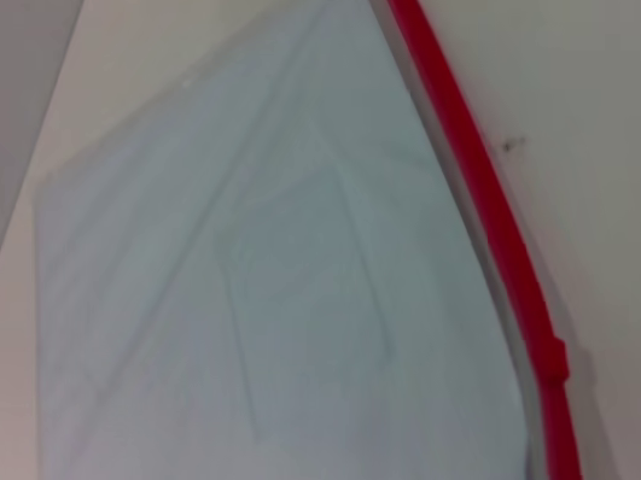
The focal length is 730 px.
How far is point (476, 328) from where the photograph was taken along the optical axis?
225 mm

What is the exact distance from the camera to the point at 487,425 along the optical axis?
213mm

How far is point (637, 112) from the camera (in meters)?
0.21

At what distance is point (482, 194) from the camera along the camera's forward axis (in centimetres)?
23.3

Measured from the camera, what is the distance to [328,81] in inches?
11.91

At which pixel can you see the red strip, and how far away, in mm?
[478, 188], 235 mm

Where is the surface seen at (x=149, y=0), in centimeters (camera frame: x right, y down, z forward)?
(-9.9, -13.8, 42.5)

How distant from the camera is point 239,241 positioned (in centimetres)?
29.9

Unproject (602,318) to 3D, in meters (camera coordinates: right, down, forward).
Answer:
(0.076, 0.021, 0.199)

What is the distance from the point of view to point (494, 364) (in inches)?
8.56

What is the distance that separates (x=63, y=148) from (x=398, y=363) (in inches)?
10.70

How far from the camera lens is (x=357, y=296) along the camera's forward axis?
0.835 feet

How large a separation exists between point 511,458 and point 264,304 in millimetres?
111

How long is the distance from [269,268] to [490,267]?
0.09m

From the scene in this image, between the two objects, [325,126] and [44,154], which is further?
[44,154]

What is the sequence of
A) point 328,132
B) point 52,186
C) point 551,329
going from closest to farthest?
1. point 551,329
2. point 328,132
3. point 52,186

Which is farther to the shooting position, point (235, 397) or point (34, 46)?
point (34, 46)

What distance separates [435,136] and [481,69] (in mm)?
28
